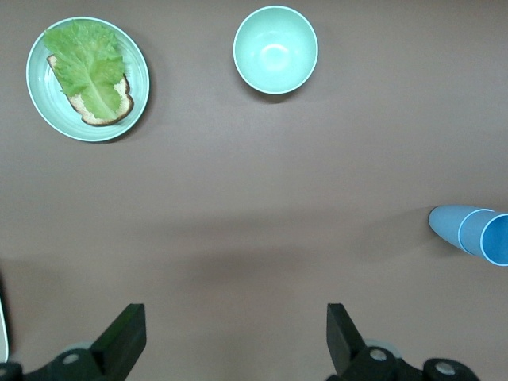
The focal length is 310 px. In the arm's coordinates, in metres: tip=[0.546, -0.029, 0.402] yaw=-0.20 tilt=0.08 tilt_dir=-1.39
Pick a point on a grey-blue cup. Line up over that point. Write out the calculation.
Grey-blue cup: pixel (475, 229)
Going straight down, the gripper lands at: (244, 191)
Gap right in the image ≈ 0.348 m
Gap up in the image ≈ -0.045 m
Image right, in the arm's axes = (cos(yaw), sin(yaw)) = (cos(-0.20), sin(-0.20)) = (0.980, -0.199)
Image up, in the arm's axes = (-sin(yaw), cos(yaw)) = (0.199, 0.980)
Move = gap right * image right + gap up * image up = 0.348 * (0.980, -0.199) + (-0.045) * (0.199, 0.980) = (0.332, -0.113) m
Goal = tip + move = (0.546, -0.029) + (0.332, -0.113) = (0.878, -0.142) m
Distance to move = sqrt(0.332^2 + (-0.113)^2) = 0.351 m
Lined up already (within 0.02 m)? 0.351 >= 0.02, so no
